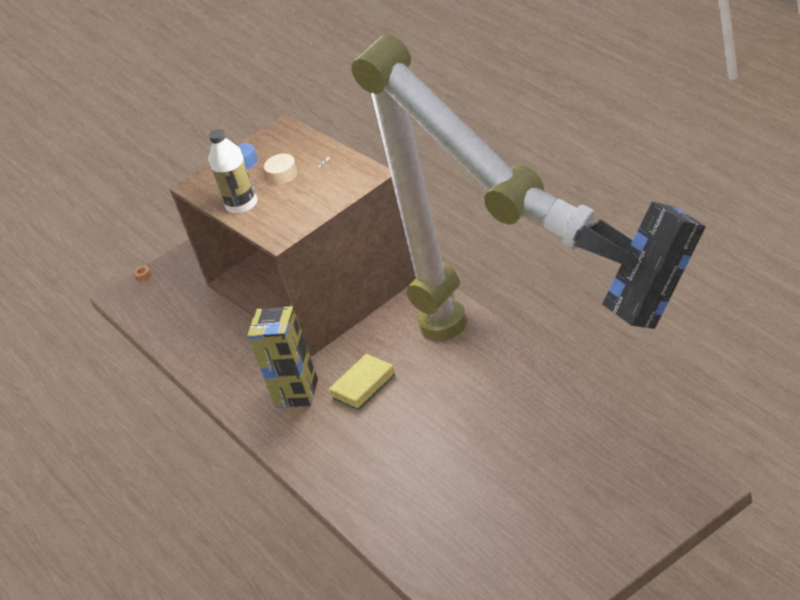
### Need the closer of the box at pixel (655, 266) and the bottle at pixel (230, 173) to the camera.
box

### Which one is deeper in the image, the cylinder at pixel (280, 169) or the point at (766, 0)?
point at (766, 0)

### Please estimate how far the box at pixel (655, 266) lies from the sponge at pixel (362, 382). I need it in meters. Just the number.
0.68

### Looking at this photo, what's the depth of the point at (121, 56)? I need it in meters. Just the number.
6.04

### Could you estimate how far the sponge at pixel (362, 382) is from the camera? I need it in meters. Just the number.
3.21

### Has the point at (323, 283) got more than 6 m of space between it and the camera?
no

